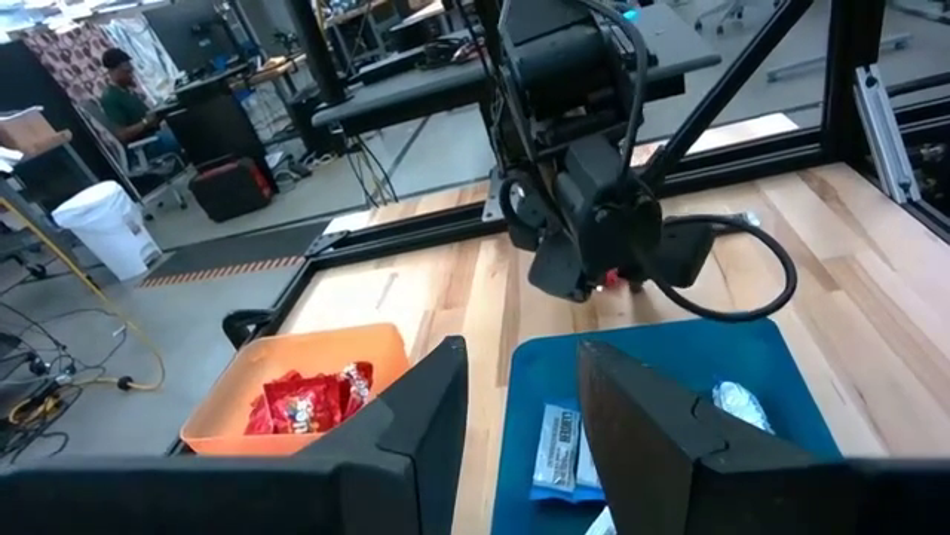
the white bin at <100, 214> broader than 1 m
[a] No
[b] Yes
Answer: [a] No
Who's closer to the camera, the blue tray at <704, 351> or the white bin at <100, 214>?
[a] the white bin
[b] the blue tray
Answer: [b] the blue tray
